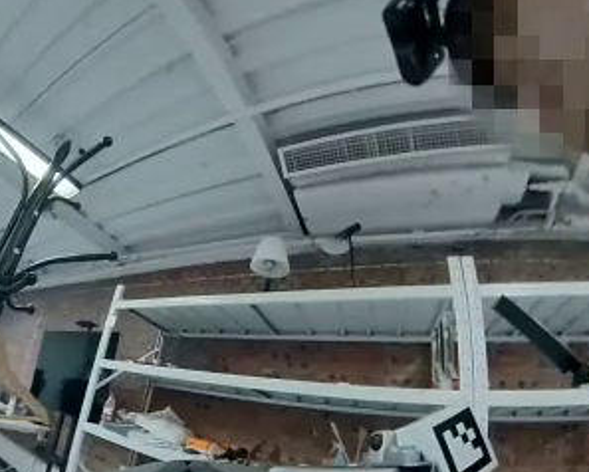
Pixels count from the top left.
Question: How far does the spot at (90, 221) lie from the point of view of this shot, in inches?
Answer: The depth is 100.6 in.

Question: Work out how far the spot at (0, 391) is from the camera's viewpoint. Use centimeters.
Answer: Estimated at 213.5 cm.

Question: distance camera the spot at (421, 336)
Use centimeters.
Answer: Approximately 171.3 cm.

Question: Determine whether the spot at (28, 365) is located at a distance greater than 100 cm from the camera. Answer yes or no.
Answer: Yes

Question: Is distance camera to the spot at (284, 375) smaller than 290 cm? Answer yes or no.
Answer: Yes

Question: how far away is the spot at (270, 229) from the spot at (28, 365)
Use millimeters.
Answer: My estimate is 3244 mm.

